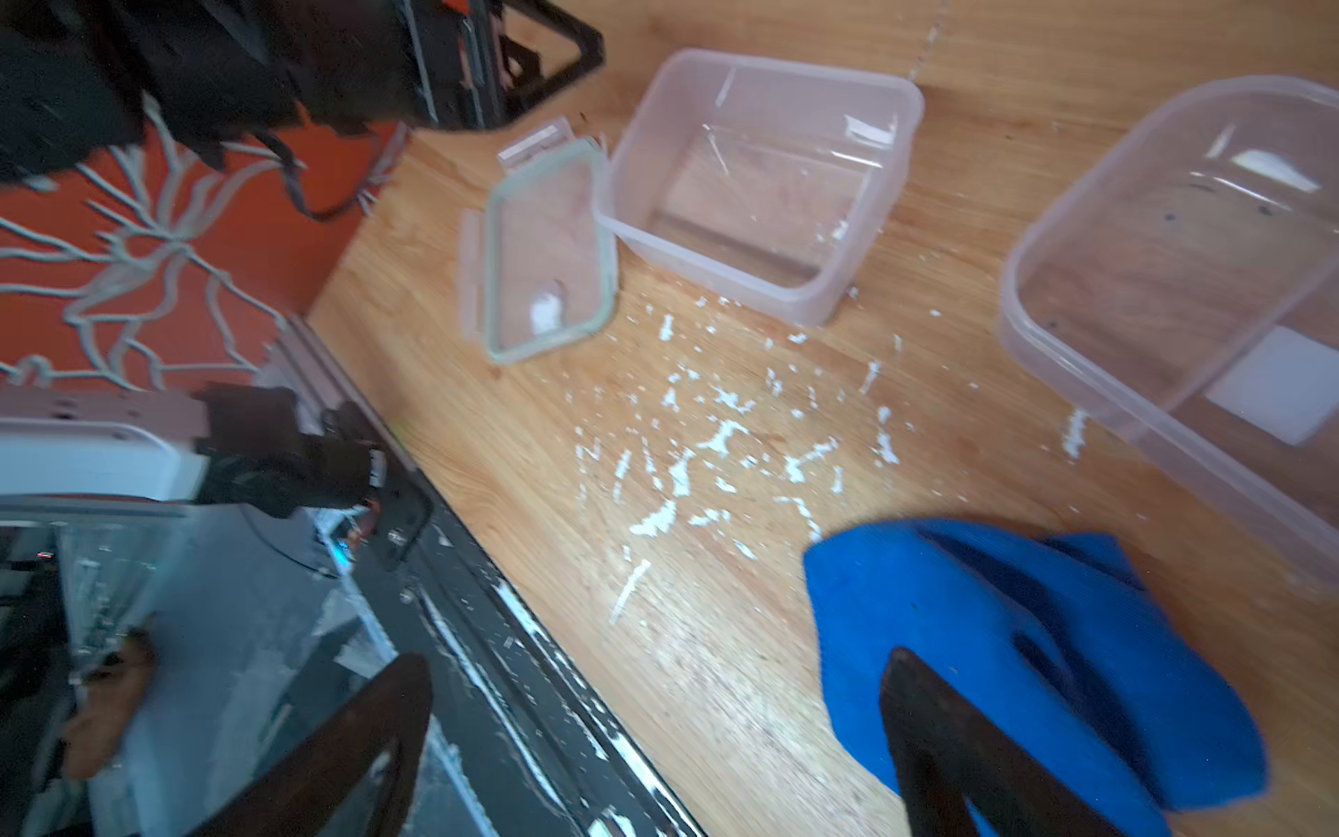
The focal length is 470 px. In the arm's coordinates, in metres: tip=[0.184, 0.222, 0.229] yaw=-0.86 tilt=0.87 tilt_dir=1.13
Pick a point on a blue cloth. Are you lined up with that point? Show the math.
Blue cloth: pixel (1034, 623)
Spot straight below the gripper: (812, 608)
Offset right in the picture ~ 0.099 m
Offset up in the picture ~ 0.000 m
Picture right, in the arm's axes = (cos(yaw), sin(yaw)) = (cos(-0.86), sin(-0.86)) = (0.652, -0.758)
Picture up, in the arm's axes = (-sin(yaw), cos(yaw)) = (0.758, 0.652)
Move = offset right * picture right + offset up * picture up = 0.099 * (0.652, -0.758) + 0.000 * (0.758, 0.652) = (0.065, -0.075) m
Goal = tip + move = (0.184, 0.222) + (0.065, -0.075) = (0.249, 0.147) m
Distance to move = sqrt(0.065**2 + (-0.075)**2) = 0.099 m
Lined up (within 0.02 m)? 0.099 >= 0.02, so no
